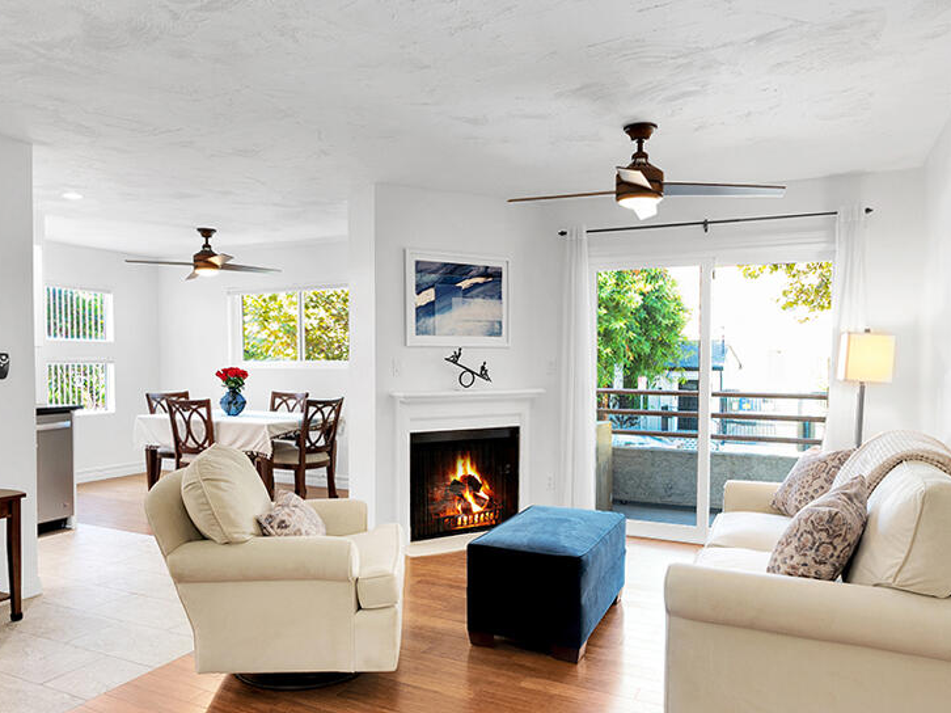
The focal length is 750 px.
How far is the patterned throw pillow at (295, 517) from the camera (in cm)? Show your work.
Endpoints: (256, 520), (322, 519)
Physical size ≈ 27.7 cm
Size in pixels = √((322 - 256)² + (520 - 519)²) = 66 px
Depth = focal length × physical size / size in pixels = 750 × 27.7 / 66 = 314.8 cm
